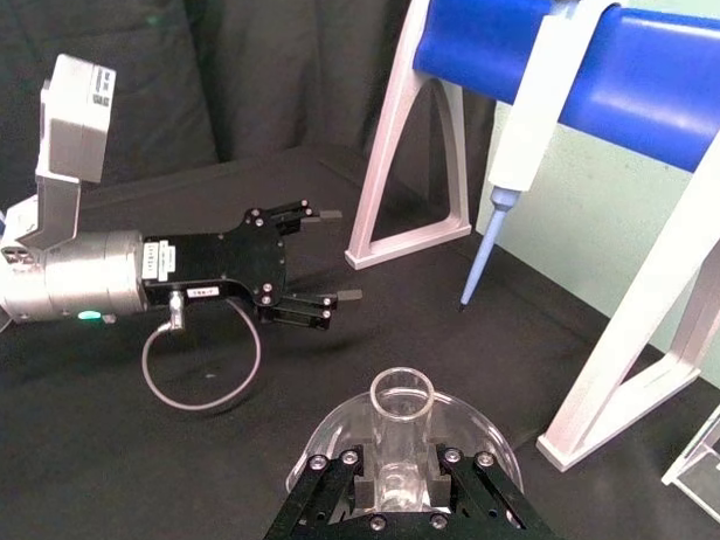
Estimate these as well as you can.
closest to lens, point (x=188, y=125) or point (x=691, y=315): point (x=691, y=315)
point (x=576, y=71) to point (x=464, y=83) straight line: 4.0 inches
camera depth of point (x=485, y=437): 8.0 inches
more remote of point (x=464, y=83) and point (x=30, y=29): point (x=30, y=29)
